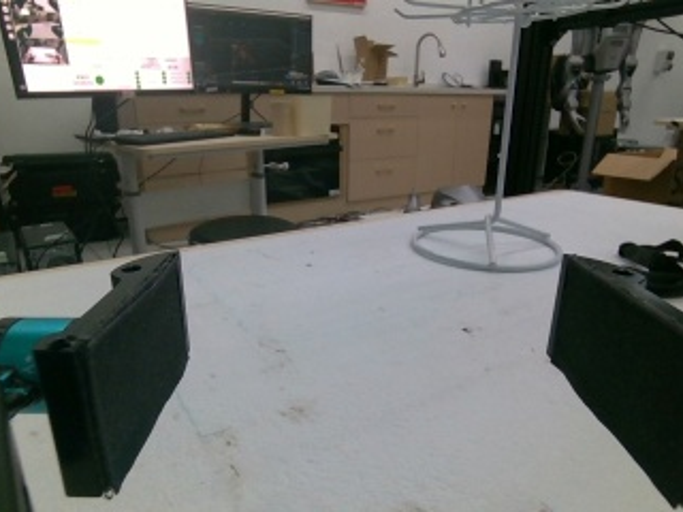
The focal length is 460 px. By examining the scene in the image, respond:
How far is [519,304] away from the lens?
35.8cm

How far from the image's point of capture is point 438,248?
0.48 metres

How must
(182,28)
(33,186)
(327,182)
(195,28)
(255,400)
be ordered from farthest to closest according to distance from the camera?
(327,182) > (33,186) > (195,28) > (182,28) > (255,400)

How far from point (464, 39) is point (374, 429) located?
351.3 cm

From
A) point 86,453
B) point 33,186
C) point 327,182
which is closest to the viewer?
point 86,453

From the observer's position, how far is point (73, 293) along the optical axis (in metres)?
0.36

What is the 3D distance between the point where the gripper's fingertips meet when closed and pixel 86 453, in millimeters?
69

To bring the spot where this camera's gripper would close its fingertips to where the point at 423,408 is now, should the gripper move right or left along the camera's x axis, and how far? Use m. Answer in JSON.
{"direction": "right", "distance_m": 0.034}

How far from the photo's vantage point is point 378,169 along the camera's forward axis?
8.598 ft

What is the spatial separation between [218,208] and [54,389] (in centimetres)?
198.1

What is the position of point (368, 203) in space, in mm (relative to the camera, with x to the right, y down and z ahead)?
(148, -295, 2632)

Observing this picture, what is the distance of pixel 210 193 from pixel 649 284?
1.78m

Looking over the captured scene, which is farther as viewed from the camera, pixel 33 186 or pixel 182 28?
pixel 33 186

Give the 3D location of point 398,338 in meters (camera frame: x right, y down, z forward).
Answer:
(0.035, 0.052, 0.295)

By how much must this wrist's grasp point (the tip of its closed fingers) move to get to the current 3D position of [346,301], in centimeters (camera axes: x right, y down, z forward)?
(-0.1, 2.7, 23.9)

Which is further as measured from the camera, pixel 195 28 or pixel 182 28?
pixel 195 28

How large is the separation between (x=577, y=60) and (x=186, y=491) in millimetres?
3096

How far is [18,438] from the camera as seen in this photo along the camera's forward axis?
0.622 feet

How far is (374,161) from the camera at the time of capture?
258.9 centimetres

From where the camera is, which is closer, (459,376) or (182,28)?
(459,376)

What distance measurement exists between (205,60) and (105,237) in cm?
95.0

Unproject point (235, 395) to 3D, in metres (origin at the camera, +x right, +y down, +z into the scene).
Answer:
(-0.053, 0.070, 0.229)

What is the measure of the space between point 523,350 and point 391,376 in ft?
0.29

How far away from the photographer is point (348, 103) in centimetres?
241.5

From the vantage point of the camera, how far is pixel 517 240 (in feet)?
1.68

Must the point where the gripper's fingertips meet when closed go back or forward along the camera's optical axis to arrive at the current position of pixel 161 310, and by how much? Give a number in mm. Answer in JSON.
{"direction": "back", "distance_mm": 35}

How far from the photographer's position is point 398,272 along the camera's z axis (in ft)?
1.37
